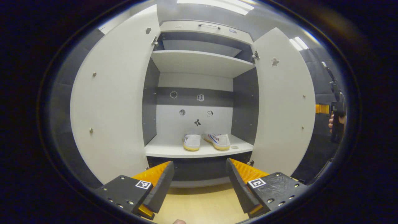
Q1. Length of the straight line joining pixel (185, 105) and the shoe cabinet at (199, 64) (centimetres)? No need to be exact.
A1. 30 cm

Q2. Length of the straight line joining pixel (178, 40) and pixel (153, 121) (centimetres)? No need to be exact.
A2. 56 cm

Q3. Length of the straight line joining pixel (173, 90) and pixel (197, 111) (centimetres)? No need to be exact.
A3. 21 cm

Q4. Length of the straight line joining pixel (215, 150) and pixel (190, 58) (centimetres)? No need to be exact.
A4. 50 cm

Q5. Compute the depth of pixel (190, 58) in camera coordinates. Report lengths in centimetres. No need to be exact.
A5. 41 cm

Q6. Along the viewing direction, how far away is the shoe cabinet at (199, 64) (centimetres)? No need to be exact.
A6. 47 cm

